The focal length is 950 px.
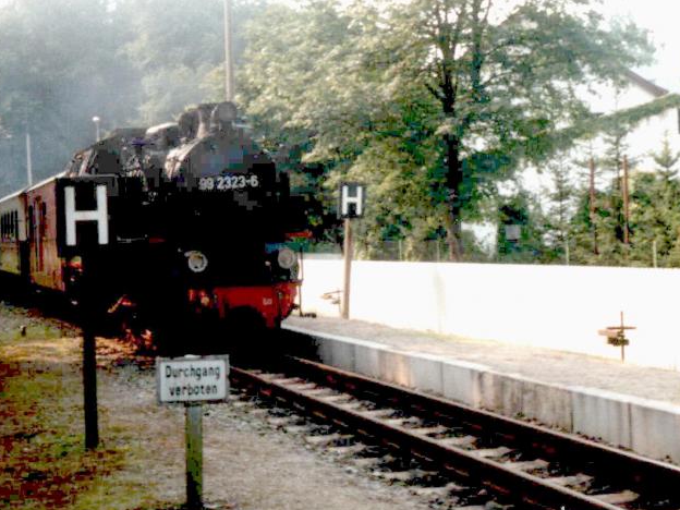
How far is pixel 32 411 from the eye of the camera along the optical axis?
9.90 metres

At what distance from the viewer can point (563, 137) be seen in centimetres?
2469

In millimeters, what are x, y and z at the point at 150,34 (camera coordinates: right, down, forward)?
(-14997, -17505, 75474)

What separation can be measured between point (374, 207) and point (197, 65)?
4670 cm

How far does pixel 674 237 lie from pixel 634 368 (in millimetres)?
11919

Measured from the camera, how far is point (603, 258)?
986 inches

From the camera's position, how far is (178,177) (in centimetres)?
1388

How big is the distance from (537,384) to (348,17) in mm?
20533

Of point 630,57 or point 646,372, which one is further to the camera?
point 630,57

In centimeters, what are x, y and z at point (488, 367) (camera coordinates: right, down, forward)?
(171, 130, 1101)

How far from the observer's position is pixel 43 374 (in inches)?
497

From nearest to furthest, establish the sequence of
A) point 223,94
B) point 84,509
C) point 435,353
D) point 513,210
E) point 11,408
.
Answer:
point 84,509 < point 11,408 < point 435,353 < point 513,210 < point 223,94

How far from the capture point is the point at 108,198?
8333 mm

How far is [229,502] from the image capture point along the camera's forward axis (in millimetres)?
6588

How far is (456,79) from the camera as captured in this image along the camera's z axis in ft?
82.7

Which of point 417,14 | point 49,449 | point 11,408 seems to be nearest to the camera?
point 49,449

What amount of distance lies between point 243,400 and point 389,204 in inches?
618

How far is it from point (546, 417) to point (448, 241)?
17.2 m

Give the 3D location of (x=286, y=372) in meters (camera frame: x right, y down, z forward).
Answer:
(-0.74, 1.61, 13.13)

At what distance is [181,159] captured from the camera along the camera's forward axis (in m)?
13.9

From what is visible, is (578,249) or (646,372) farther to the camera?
(578,249)

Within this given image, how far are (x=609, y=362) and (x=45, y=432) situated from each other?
686 centimetres

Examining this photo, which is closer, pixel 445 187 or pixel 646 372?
pixel 646 372
